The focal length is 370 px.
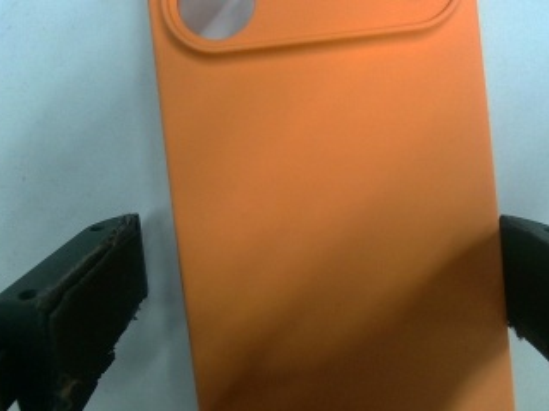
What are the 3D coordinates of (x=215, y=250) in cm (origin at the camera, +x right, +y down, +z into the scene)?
(-1.3, 1.0, 8.5)

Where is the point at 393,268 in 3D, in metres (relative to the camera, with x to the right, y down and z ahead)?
(0.025, 0.013, 0.077)

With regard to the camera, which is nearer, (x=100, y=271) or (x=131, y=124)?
(x=100, y=271)

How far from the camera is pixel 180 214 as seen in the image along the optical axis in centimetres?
8.6

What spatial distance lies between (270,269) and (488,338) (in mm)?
49

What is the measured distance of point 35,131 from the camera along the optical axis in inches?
3.88

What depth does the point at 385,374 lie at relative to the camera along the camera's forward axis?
7.9 cm

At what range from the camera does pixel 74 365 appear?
6.2cm

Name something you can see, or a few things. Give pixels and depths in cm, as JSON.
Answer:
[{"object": "orange case", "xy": [331, 223], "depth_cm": 7.7}]

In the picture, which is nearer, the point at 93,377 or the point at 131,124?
the point at 93,377

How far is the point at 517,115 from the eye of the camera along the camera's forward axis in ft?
0.316

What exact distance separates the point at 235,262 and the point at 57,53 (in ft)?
0.236

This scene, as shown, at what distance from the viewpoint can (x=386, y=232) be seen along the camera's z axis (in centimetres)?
7.7

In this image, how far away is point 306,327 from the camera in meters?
0.078

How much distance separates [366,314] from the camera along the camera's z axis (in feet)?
0.256

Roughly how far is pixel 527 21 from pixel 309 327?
9.6 cm

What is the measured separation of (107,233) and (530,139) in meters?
0.107
